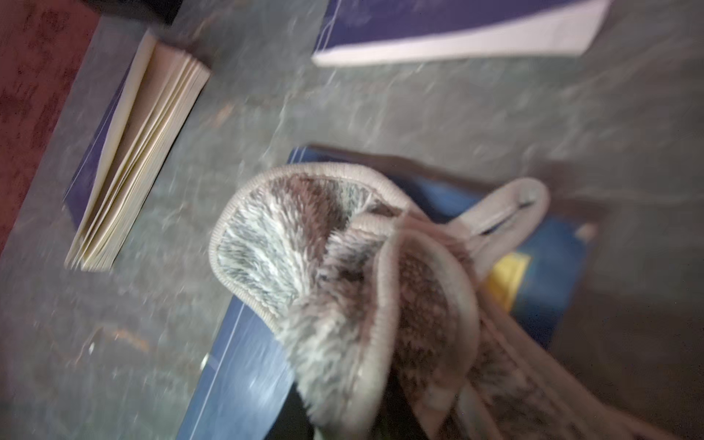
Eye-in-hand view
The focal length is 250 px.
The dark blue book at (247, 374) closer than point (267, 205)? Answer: no
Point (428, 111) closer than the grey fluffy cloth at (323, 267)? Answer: no
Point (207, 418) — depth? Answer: 136 mm
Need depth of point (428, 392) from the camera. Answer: 70 mm
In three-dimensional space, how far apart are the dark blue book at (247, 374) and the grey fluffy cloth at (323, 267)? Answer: 89 mm
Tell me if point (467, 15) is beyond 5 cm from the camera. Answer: yes
